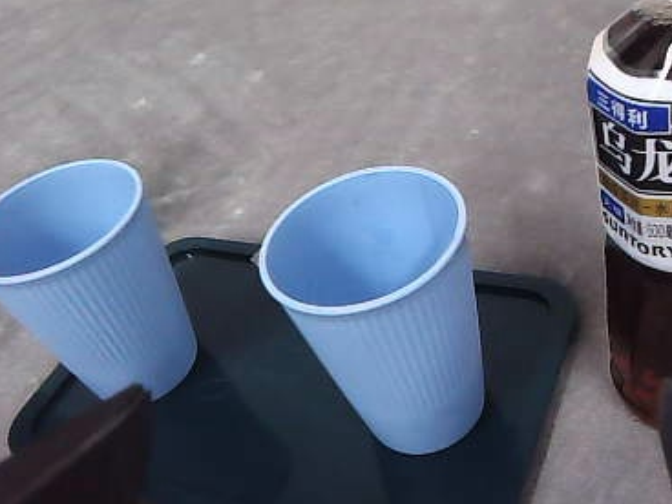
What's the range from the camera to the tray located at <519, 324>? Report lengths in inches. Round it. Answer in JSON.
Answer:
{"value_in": 16}
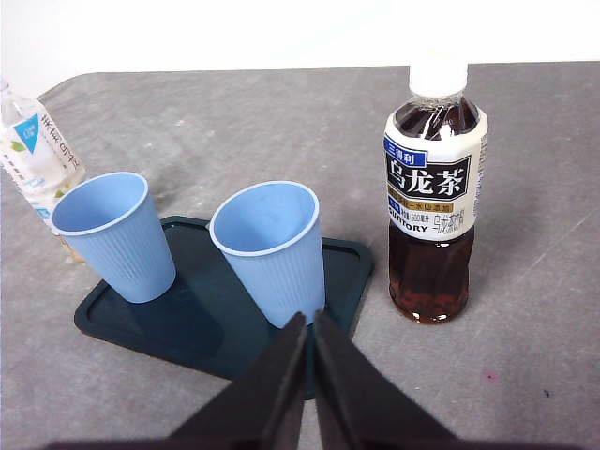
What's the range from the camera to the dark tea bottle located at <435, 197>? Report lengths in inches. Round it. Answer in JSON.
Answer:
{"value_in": 10}
